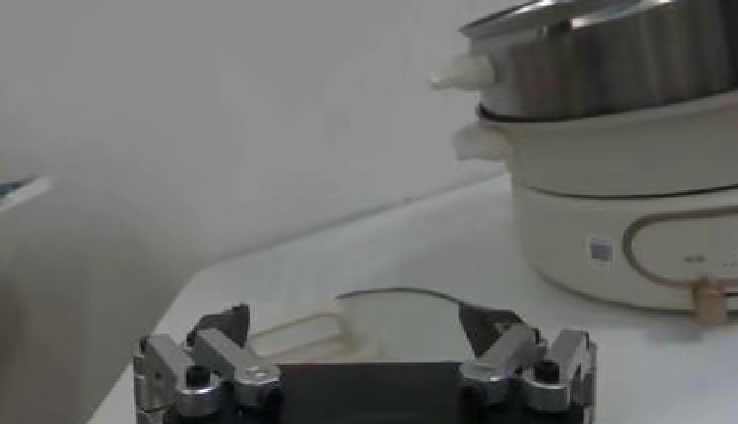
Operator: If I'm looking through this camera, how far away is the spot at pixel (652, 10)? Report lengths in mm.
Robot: 291
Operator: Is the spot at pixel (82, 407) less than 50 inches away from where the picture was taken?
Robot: Yes.
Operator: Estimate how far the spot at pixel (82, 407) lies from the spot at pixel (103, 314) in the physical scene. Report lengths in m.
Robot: 0.199
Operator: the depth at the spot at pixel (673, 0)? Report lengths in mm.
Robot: 286
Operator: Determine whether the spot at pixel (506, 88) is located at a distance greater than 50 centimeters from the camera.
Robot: No.
